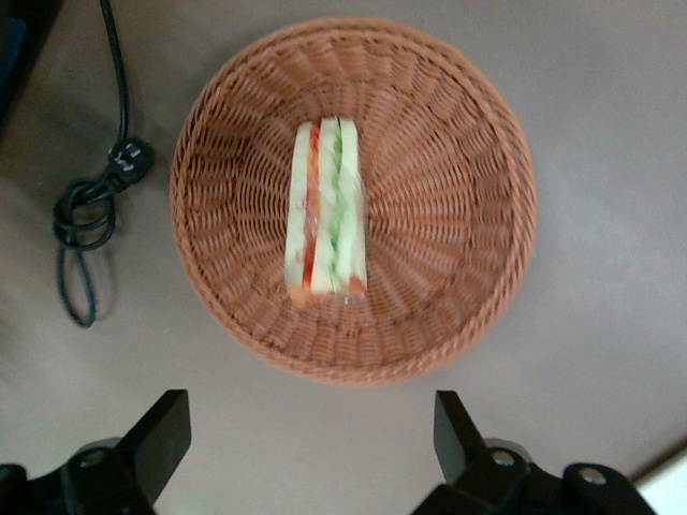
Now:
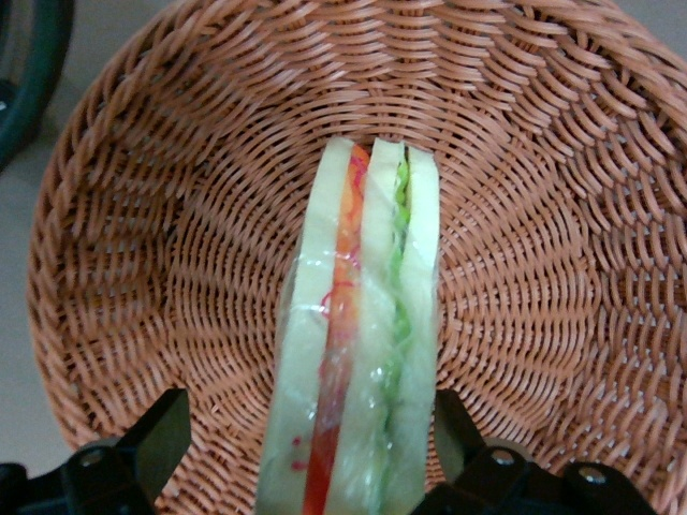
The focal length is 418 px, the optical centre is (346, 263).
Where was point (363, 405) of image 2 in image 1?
[323, 236]
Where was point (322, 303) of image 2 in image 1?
[302, 202]
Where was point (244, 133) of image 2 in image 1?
[258, 131]
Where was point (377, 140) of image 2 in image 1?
[323, 119]
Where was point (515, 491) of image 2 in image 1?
on the gripper
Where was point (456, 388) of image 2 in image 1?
[403, 246]
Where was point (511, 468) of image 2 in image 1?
on the gripper
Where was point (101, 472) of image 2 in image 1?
on the gripper
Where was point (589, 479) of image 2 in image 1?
on the gripper
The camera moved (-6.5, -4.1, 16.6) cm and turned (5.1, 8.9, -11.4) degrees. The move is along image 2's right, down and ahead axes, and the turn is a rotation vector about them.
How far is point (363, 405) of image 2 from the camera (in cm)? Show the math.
In image 1: (323, 236)
Lens distortion: small
Corrected for the turn = (323, 236) rotated by (-5.1, -8.9, 11.4) degrees = (260, 262)
Shift in y = 262 − 405 = -143 px
Pixels from centre = 262 − 263 = -1 px
Depth = (focal length × move down − pixels from centre × move ahead) ÷ shift = (418 × (-4.1) − (-1) × 16.6) ÷ (-143) = (-1713.8 − (-16.6)) ÷ (-143) = -1697.2 ÷ (-143) = 11.9 cm
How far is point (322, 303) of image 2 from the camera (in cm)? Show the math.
In image 1: (302, 202)
Lens distortion: small
Corrected for the turn = (302, 202) rotated by (-5.1, -8.9, 11.4) degrees = (246, 224)
Shift in y = 224 − 303 = -79 px
Pixels from centre = 224 − 263 = -39 px
Depth = (focal length × move down − pixels from centre × move ahead) ÷ shift = (418 × (-4.1) − (-39) × 16.6) ÷ (-79) = (-1713.8 − (-647.4)) ÷ (-79) = -1066.4 ÷ (-79) = 13.5 cm
